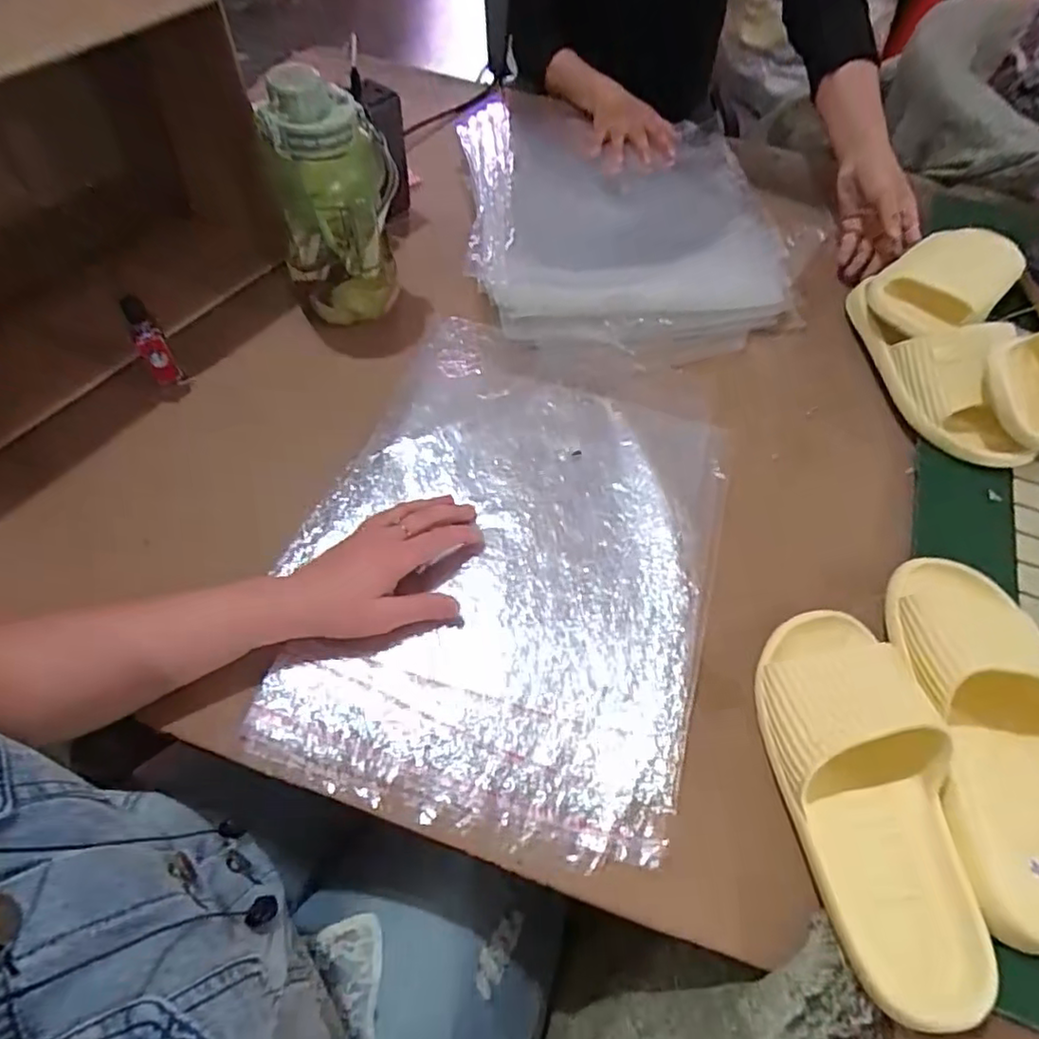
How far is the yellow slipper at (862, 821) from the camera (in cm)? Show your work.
Edge pixels: (814, 611), (955, 1034)
Physical span across the view ≈ 28.7 cm
Apparent span = √((955 - 814)² + (1034 - 611)²) = 446 px
Focal length ≈ 650 px
Distance from the camera = focal length × physical span / apparent span = 650 × 28.7 / 446 = 41.8 cm
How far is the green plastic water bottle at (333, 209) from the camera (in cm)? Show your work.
Edge pixels: (304, 63), (365, 322)
Physical span across the view ≈ 25.6 cm
Apparent span = √((365 - 304)² + (322 - 63)²) = 266 px
Distance from the camera = focal length × physical span / apparent span = 650 × 25.6 / 266 = 62.6 cm
